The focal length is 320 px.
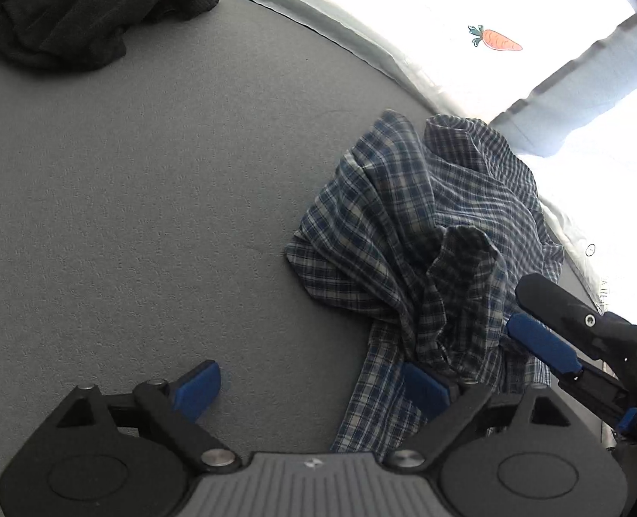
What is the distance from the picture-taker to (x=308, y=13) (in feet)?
1.18

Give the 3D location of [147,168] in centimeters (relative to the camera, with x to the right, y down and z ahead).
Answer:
(-10.7, -5.9, 17.7)

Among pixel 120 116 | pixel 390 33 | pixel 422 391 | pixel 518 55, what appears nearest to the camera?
pixel 422 391

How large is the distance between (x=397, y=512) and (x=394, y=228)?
0.469ft

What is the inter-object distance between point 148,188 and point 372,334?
0.17 meters

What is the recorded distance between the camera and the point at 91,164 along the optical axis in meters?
0.16

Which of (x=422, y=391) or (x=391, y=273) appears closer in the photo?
(x=422, y=391)

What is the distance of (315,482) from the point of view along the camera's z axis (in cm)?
4.9

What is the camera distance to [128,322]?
0.14 metres

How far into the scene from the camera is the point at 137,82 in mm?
200

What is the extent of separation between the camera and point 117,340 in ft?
0.43

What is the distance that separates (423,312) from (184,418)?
142mm

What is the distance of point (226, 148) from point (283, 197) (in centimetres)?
5.5

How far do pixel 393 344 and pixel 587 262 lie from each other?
1.902 feet

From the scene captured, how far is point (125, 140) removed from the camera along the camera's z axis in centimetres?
17.7

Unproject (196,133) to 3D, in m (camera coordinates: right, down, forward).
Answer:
(-0.085, -0.090, 0.204)

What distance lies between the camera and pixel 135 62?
0.21 m

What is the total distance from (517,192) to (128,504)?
18.87 inches

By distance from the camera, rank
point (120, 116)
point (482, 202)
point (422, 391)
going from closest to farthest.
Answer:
point (422, 391)
point (120, 116)
point (482, 202)

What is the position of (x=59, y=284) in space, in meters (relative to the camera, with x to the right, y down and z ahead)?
(-0.135, 0.010, 0.127)

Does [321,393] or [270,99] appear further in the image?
[270,99]

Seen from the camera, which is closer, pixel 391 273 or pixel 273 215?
pixel 391 273

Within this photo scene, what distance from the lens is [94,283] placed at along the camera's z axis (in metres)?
0.14
